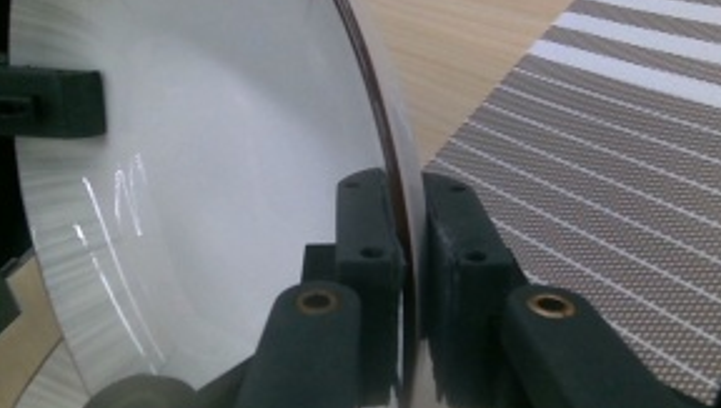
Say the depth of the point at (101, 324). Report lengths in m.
0.193 m
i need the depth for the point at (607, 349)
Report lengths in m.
0.061 m
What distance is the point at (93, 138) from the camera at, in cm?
19.1 cm
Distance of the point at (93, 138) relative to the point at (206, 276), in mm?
66 mm
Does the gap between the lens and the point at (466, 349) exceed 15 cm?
no
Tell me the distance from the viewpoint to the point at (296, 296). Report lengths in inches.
2.8 in
